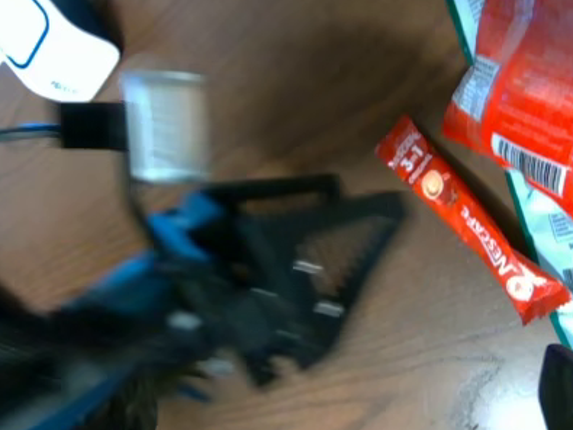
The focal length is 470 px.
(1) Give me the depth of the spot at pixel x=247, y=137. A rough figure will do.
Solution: roughly 0.41 m
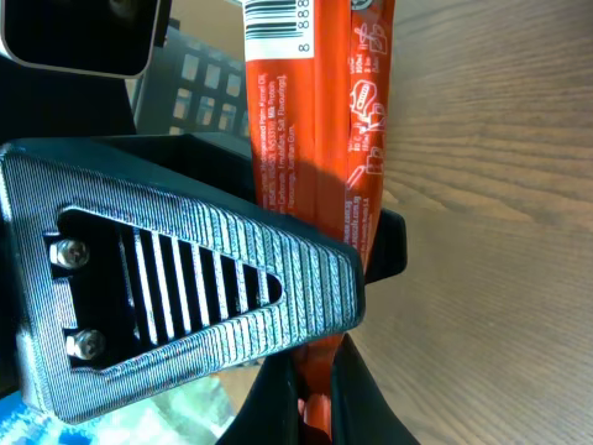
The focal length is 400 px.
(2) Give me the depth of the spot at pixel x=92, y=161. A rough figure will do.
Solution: roughly 0.08 m
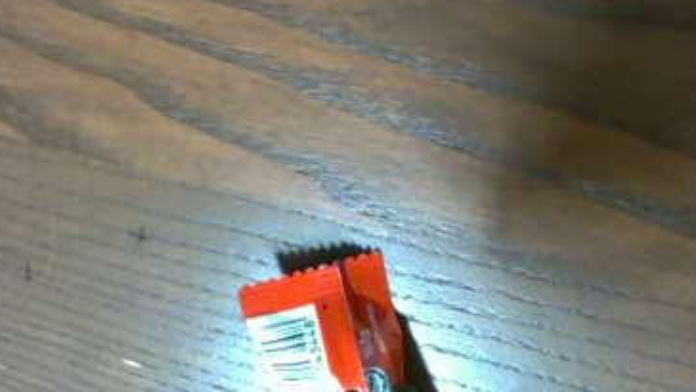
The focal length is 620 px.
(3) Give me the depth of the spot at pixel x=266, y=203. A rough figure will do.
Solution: roughly 0.15 m
